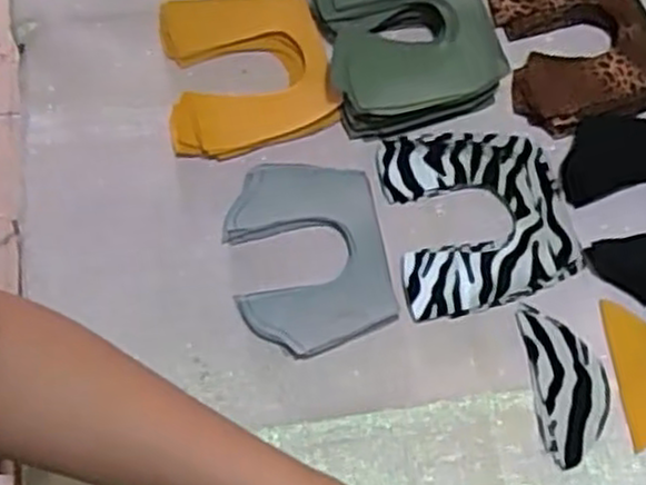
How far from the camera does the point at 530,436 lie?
0.60 meters

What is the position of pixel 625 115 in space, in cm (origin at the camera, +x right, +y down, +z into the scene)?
(26.1, -11.0, 71.8)

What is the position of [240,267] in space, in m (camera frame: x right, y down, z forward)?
(-0.063, 0.019, 0.640)

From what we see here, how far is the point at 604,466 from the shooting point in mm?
589

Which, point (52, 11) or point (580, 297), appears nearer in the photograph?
point (580, 297)

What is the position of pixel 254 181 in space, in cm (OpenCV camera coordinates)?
(-5.4, -4.8, 65.7)

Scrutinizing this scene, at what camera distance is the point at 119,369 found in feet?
1.26

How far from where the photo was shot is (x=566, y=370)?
617 millimetres

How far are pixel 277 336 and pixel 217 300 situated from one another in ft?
0.20

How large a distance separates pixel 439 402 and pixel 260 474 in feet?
0.87

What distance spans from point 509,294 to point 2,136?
3.733 feet

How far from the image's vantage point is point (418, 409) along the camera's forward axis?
60.5 centimetres

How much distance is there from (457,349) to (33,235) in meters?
0.33

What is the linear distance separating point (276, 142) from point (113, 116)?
0.14 m

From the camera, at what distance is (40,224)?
642mm

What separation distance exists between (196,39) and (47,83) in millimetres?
131

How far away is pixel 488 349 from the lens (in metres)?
0.62

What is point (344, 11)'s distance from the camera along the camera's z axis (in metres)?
0.71

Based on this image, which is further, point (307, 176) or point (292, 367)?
point (307, 176)

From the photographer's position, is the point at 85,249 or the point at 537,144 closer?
the point at 85,249

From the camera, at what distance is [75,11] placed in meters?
0.73
